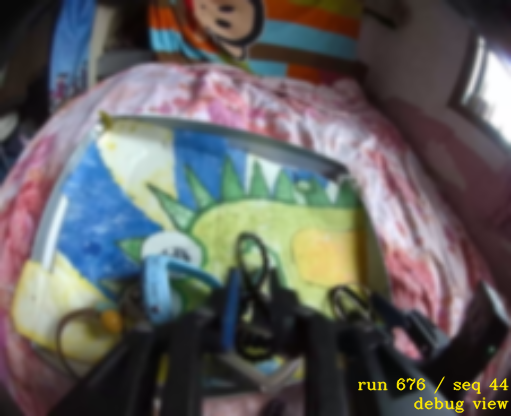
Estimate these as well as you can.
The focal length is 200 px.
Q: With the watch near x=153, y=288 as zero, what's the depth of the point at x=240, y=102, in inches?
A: The range offset of the point at x=240, y=102 beyond the watch near x=153, y=288 is 11.4 inches.
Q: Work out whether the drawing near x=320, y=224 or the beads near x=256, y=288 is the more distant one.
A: Measured from the camera, the farther of the drawing near x=320, y=224 and the beads near x=256, y=288 is the drawing.
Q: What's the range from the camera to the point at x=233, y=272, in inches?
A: The point at x=233, y=272 sits 4.5 inches from the camera.
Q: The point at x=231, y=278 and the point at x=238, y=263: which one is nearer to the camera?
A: Measured from the camera, the closer of the point at x=231, y=278 and the point at x=238, y=263 is the point at x=231, y=278.
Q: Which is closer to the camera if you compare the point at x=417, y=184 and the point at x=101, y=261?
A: Comparing the point at x=417, y=184 with the point at x=101, y=261, the nearer to the camera is the point at x=101, y=261.
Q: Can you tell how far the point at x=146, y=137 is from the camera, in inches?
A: Measured from the camera, the point at x=146, y=137 is 7.6 inches away.
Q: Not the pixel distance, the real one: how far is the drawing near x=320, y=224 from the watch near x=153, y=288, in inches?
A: The drawing near x=320, y=224 and the watch near x=153, y=288 sit about 7.7 inches from each other.
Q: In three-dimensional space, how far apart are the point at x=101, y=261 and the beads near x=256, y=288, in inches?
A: A straight line from the point at x=101, y=261 to the beads near x=256, y=288 would be 5.1 inches long.
